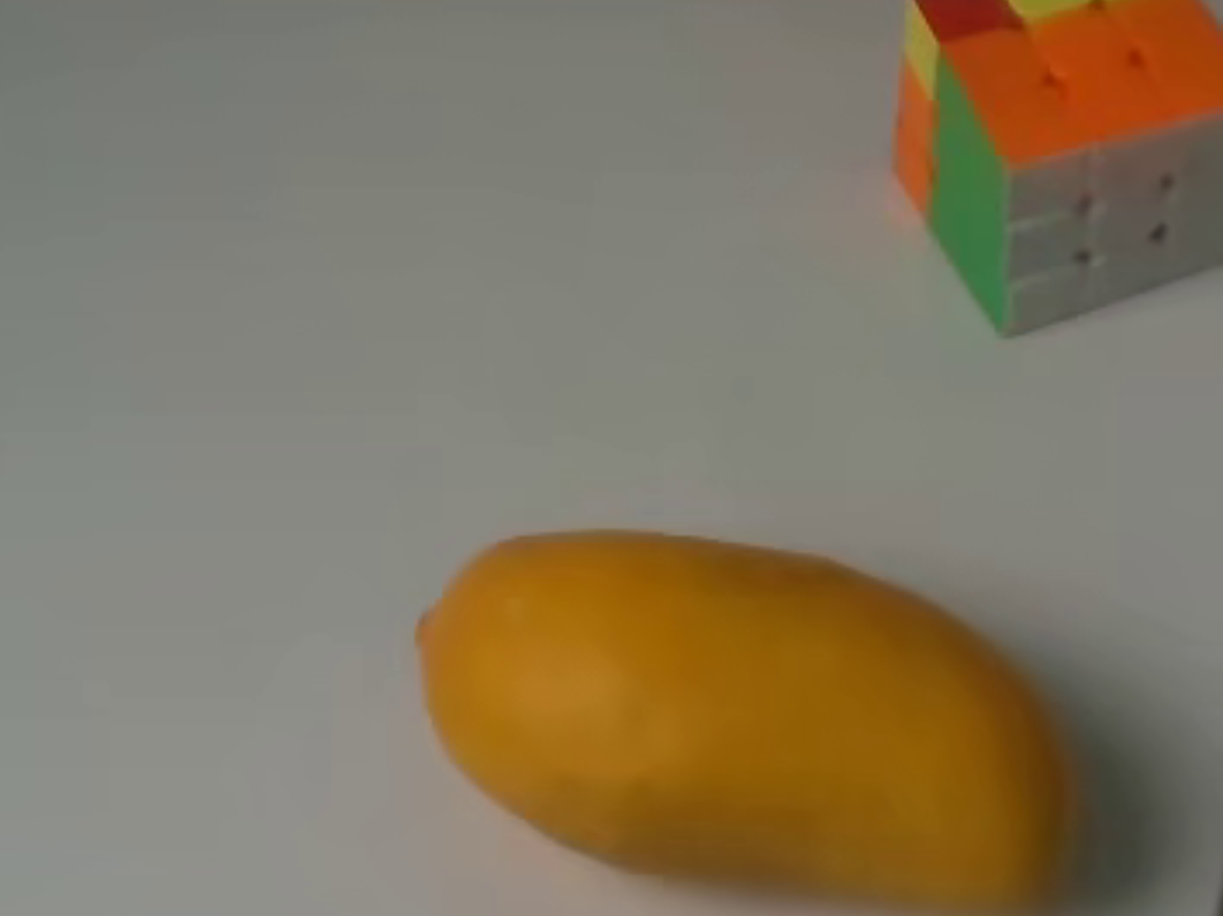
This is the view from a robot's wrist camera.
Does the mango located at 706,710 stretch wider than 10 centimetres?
no

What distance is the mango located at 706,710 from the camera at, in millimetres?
365

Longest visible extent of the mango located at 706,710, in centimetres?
11.6

